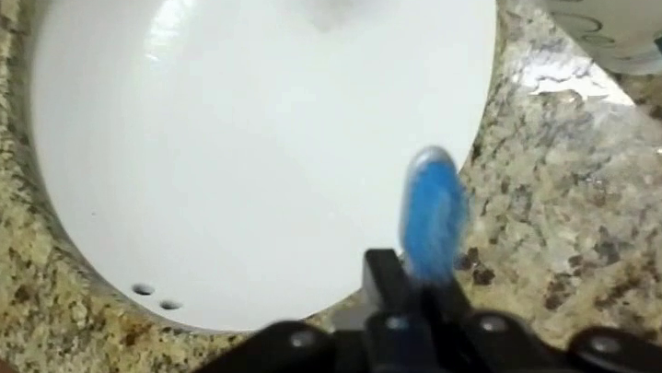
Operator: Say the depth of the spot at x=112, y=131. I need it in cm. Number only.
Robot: 47.5
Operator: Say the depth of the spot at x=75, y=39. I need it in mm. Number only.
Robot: 506
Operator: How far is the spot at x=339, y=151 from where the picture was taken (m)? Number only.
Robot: 0.362
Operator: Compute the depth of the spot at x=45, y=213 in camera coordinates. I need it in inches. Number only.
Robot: 19.6
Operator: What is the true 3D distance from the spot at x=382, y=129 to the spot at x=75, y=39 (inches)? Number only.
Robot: 11.1
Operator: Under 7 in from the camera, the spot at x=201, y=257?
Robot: No
